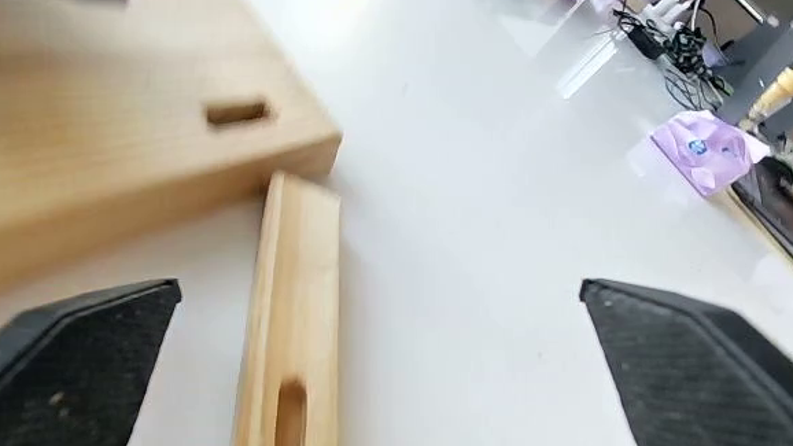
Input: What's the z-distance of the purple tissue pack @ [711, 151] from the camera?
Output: ~55.6cm
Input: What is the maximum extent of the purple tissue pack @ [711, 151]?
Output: ~12.0cm
